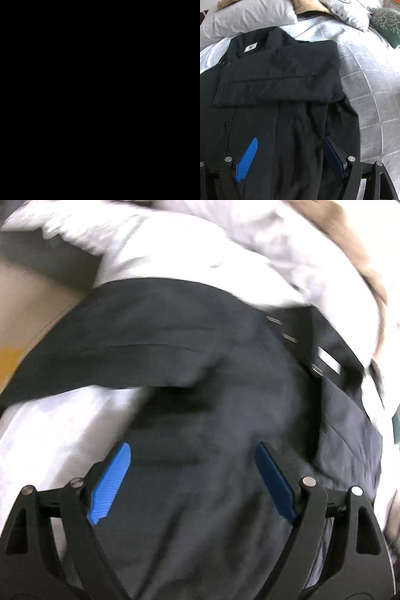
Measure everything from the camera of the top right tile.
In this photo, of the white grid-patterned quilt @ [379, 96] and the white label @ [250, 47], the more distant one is the white label.
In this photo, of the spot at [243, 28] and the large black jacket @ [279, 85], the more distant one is the spot at [243, 28].
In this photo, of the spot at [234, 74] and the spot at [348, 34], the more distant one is the spot at [348, 34].
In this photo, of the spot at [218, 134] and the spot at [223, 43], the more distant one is the spot at [223, 43].
